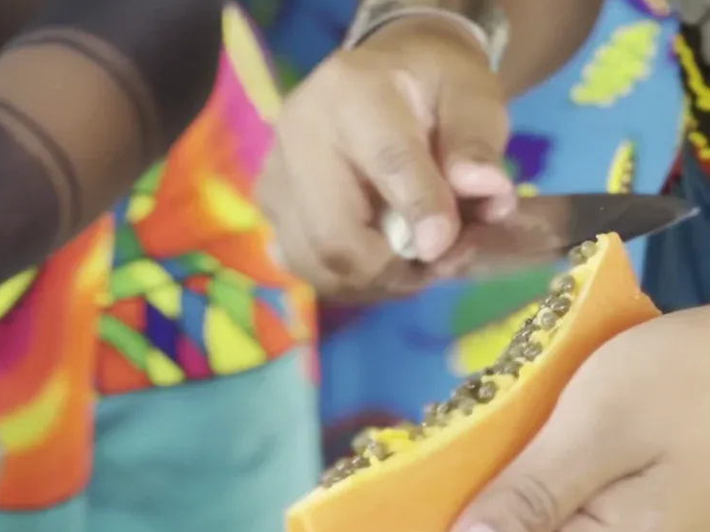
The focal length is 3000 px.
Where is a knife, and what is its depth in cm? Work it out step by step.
Position in the image: (527, 234)
Endpoints: (379, 271), (686, 201)
Span in pixels = √((686 - 379)² + (271 - 201)²) = 315 px
Physical span ≈ 12.5 cm
Distance from the camera = focal length · physical span / span in pixels = 3000 · 12.5 / 315 = 119.0 cm
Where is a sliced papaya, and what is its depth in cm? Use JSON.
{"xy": [449, 450], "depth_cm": 105.9}
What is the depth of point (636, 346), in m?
1.065
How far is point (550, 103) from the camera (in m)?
1.345
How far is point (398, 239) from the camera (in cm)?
120.9
